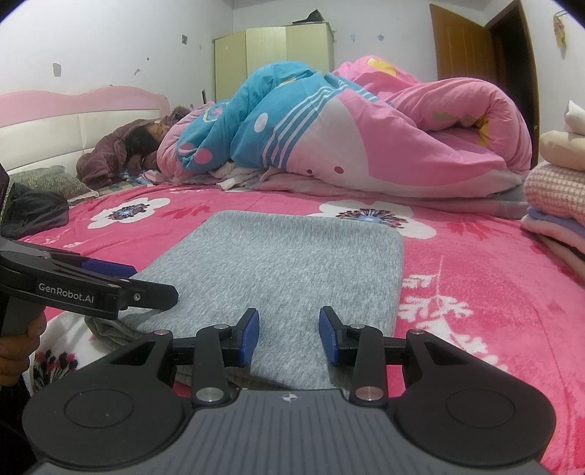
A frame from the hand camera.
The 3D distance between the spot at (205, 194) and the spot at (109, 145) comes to 26.7 in.
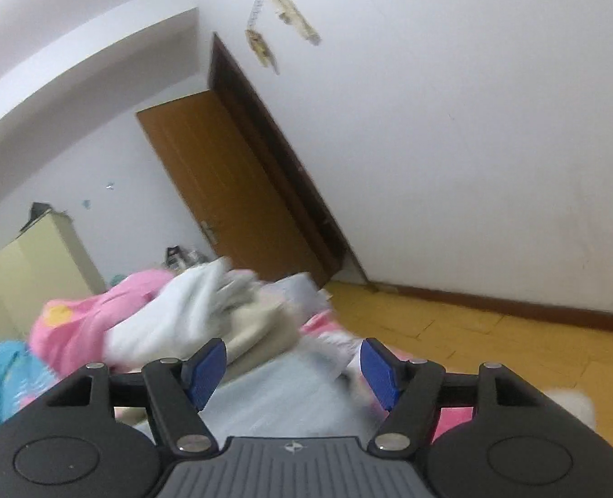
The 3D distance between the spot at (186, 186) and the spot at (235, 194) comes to 16.3 in.
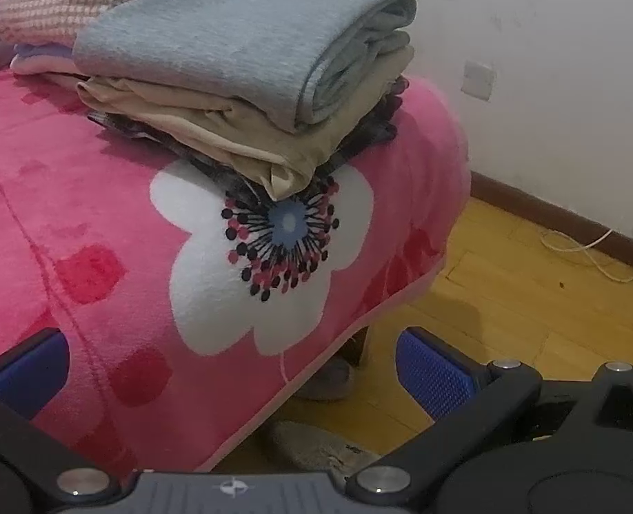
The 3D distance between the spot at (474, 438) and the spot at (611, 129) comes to 52.3 in.
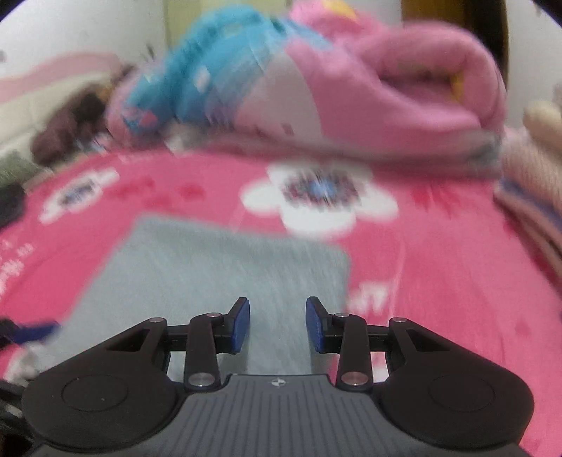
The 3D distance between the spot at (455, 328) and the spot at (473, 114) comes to 17.3 in.
